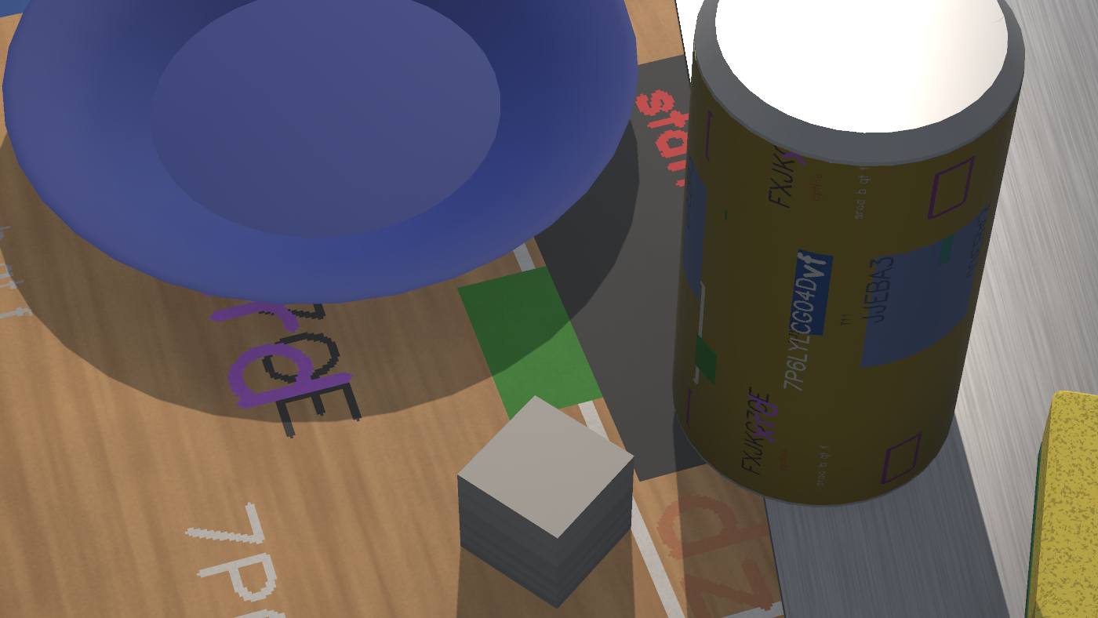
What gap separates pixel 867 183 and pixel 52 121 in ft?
0.79

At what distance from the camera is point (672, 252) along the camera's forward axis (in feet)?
2.05

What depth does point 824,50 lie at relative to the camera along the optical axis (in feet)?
1.61

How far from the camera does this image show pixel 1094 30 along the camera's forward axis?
0.67m

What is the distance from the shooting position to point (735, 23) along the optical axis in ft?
1.63

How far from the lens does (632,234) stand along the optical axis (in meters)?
0.63

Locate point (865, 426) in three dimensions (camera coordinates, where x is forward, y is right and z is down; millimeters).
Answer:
(544, 69, 26)

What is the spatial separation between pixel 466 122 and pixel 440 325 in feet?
0.21

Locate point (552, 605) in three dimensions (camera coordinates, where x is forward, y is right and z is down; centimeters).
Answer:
(55.6, 0.1, 6.6)

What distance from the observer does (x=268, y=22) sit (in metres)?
0.67

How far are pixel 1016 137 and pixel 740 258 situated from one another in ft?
0.52

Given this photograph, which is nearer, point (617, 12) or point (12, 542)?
point (12, 542)

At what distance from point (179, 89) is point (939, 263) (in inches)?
9.21

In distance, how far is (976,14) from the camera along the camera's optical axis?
499 millimetres

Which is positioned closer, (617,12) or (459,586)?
(459,586)

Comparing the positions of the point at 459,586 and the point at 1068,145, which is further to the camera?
the point at 1068,145

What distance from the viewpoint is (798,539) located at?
22.25 inches
